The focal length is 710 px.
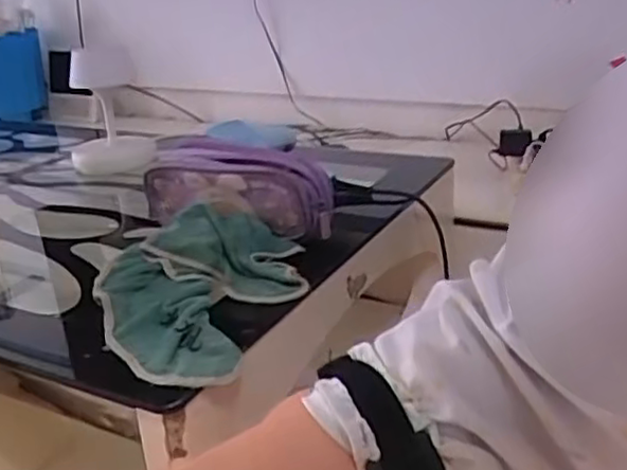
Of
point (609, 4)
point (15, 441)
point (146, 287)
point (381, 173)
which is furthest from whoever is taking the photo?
point (609, 4)

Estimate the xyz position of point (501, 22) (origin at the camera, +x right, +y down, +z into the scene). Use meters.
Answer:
(0.325, -0.367, 1.235)

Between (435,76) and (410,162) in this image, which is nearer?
(410,162)

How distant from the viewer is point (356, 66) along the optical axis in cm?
135.8

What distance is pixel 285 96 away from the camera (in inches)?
60.52

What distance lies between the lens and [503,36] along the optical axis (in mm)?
1243

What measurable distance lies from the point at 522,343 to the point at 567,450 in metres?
0.060

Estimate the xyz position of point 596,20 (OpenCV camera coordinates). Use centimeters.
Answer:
(48.2, -36.5, 121.7)

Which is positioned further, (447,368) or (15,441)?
(15,441)

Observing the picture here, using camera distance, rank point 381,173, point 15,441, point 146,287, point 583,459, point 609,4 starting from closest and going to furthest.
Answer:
point 583,459, point 146,287, point 15,441, point 381,173, point 609,4

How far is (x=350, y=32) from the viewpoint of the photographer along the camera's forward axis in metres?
1.328

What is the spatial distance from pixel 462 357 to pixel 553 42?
1026 millimetres

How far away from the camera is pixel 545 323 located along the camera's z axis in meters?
0.341

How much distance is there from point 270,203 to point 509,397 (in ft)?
1.442

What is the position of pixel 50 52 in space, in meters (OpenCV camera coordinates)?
(-0.646, -0.449, 1.739)

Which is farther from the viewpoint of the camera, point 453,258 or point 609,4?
point 609,4

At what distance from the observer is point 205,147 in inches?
32.01

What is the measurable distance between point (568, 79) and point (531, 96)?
0.067 meters

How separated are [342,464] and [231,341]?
0.281 meters

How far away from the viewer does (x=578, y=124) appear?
1.124 ft

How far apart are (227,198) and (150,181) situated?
0.117m

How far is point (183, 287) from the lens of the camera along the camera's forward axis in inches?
26.38

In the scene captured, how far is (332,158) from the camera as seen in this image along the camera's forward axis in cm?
105.1
